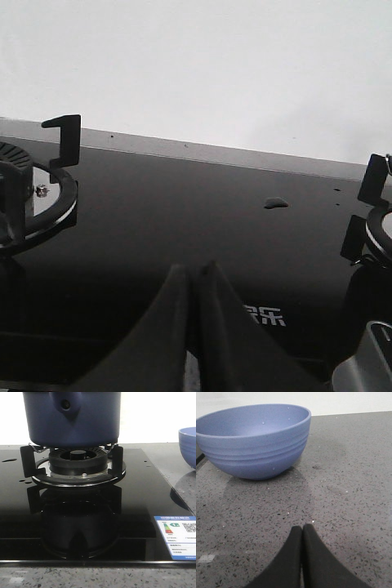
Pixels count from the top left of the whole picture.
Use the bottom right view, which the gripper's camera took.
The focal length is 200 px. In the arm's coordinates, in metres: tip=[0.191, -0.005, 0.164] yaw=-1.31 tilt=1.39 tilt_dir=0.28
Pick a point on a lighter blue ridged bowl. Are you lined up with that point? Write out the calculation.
Lighter blue ridged bowl: pixel (250, 441)
Spot straight below the gripper: (310, 586)
Gap right in the image ≈ -0.049 m
Gap up in the image ≈ 0.105 m
Image right, in the arm's axes = (cos(yaw), sin(yaw)) = (cos(-1.31), sin(-1.31)) = (0.258, -0.966)
Image up, in the arm's axes = (-sin(yaw), cos(yaw)) = (0.966, 0.258)
Move = gap right × image right + gap up × image up = -0.049 × (0.258, -0.966) + 0.105 × (0.966, 0.258) = (0.089, 0.074) m
Goal = tip + move = (0.191, -0.005) + (0.089, 0.074) = (0.280, 0.069) m
Length of the move = √(0.089² + 0.074²) = 0.116 m
Lined up (within 0.02 m)? 0.116 ≥ 0.02, so no
